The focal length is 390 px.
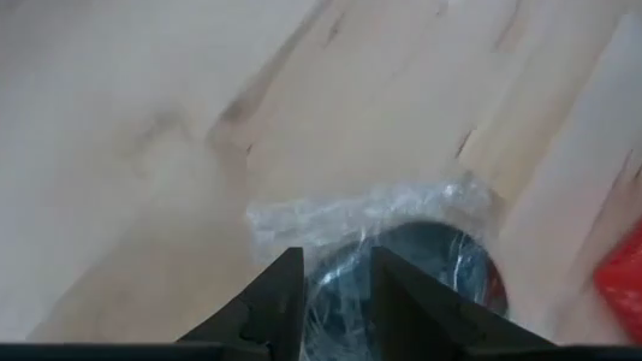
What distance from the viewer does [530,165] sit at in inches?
7.79

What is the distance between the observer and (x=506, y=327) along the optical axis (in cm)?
6.3

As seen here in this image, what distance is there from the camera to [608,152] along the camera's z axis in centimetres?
21.5

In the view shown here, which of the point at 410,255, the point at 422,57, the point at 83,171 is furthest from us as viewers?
the point at 422,57

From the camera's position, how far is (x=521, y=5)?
21.2cm

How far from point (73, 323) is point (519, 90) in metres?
0.22

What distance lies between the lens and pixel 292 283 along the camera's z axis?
0.08m

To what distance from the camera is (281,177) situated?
0.16m

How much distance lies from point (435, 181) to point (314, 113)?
6.4 centimetres

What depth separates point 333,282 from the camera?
0.15 meters

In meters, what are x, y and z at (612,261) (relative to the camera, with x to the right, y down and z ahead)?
(0.146, 0.041, 0.198)

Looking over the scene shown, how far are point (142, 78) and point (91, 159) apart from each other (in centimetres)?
3.6

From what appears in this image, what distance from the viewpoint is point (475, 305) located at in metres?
0.07

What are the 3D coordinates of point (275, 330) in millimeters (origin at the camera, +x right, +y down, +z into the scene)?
(-7, 24, 60)

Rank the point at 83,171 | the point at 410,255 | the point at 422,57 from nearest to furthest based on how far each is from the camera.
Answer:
1. the point at 83,171
2. the point at 410,255
3. the point at 422,57

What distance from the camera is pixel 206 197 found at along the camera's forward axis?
0.489 ft

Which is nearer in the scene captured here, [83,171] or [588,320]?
[83,171]

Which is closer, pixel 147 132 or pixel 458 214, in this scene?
pixel 147 132

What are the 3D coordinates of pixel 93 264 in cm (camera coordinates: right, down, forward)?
(-8.1, 3.0, 13.4)

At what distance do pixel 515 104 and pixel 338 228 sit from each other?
0.11 m

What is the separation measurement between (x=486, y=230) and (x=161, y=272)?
144mm

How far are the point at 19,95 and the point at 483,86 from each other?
0.20m

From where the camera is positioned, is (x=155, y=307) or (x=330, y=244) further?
(x=330, y=244)
